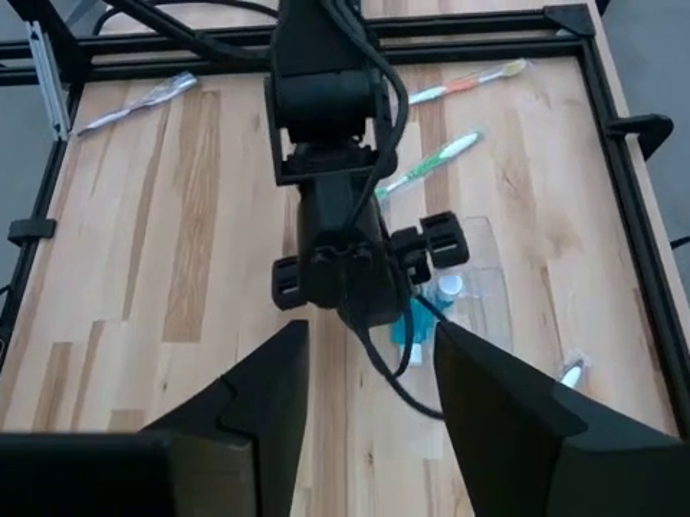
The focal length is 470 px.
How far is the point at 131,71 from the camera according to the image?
0.684 metres

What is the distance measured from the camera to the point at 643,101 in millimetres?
1745

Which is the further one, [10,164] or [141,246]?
[10,164]

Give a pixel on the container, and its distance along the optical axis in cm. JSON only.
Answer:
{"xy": [479, 280], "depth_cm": 53.8}

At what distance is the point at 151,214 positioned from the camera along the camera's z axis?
1.945 feet

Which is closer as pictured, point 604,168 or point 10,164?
point 604,168

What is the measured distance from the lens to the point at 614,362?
0.496 metres

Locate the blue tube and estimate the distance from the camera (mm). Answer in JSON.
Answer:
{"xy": [421, 323], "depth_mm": 506}

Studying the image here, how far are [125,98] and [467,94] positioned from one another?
1.622ft

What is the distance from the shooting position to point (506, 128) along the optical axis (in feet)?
2.043

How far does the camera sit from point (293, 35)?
29.3 centimetres

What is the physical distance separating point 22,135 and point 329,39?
79.09 inches

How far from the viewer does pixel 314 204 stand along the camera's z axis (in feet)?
0.967

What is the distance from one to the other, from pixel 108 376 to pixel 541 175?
0.567 metres

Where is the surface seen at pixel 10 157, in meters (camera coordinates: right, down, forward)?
(-1.305, -0.396, 1.761)

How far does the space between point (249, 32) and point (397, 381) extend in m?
0.547

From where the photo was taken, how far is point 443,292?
0.484 metres

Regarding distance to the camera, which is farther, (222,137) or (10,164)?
(10,164)

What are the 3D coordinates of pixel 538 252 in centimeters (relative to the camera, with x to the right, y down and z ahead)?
(22.4, -0.7, 55.0)
